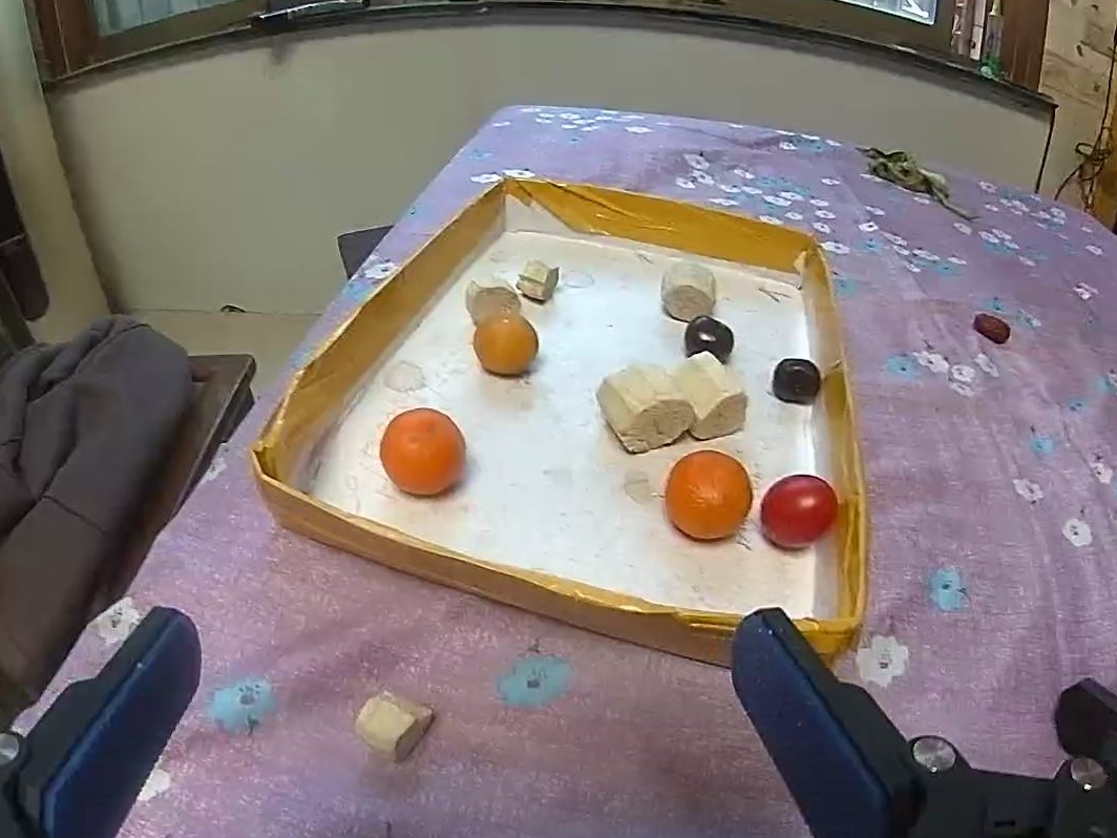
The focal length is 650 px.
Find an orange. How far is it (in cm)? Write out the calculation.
Pixel: (423, 453)
Edges: (422, 409), (422, 496)
Size in the image = 496 - 409 = 87 px
True size: about 3.5 cm
Distance from the camera = focal length * true size / size in the image = 650 * 3.5 / 87 = 26.1 cm
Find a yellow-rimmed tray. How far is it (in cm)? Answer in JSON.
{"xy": [557, 524], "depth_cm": 25.4}
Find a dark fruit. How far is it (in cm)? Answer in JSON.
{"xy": [703, 334], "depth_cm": 32.6}
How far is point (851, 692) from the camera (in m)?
0.075
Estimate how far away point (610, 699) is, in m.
0.199
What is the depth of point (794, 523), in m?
0.225
